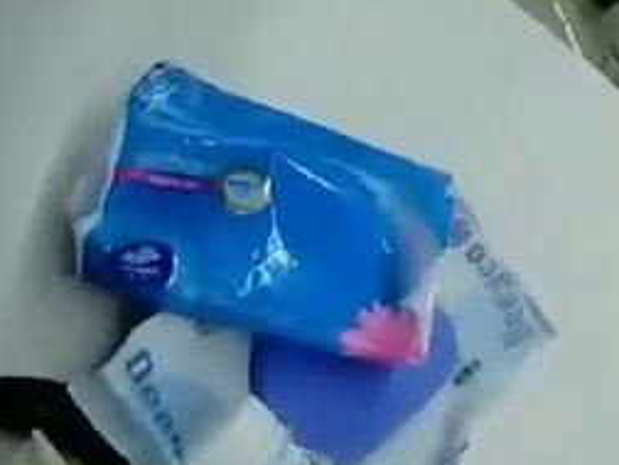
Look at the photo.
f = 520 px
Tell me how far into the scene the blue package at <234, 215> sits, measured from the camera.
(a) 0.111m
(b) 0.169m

b

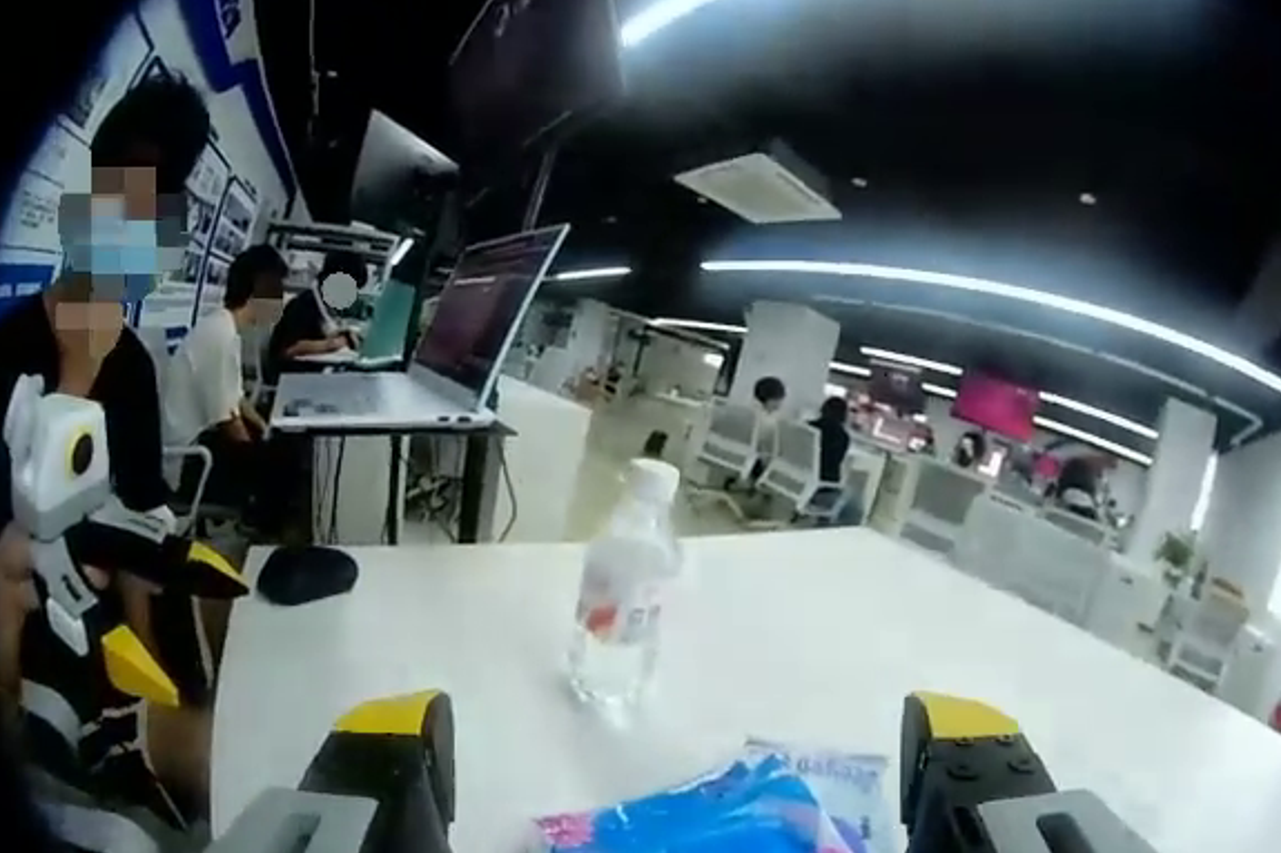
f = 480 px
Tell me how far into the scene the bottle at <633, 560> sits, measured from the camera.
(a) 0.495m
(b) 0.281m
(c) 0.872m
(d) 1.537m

b

